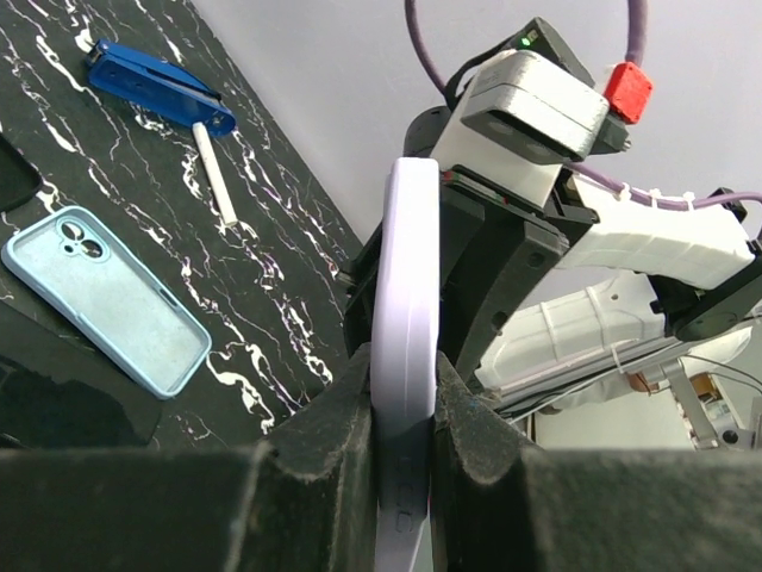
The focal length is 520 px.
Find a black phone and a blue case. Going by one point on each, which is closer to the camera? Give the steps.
Black phone: pixel (29, 390), depth ~ 30.2 cm
Blue case: pixel (64, 255), depth ~ 36.4 cm
Comparison: 30.2 < 36.4
Closer: black phone
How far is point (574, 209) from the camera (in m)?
0.343
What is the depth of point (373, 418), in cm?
9.3
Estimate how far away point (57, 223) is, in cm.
37.0
